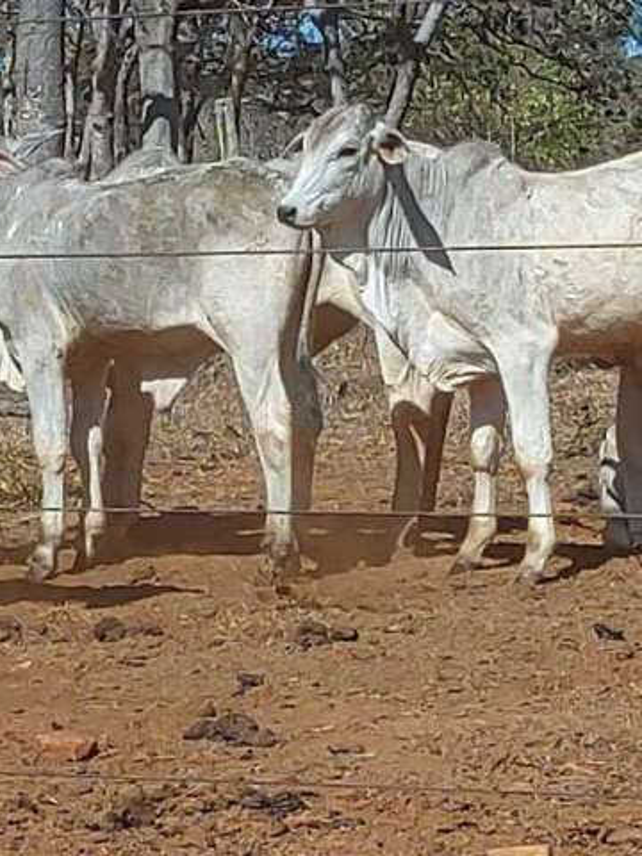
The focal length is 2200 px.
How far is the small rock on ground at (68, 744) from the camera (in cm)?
596.1
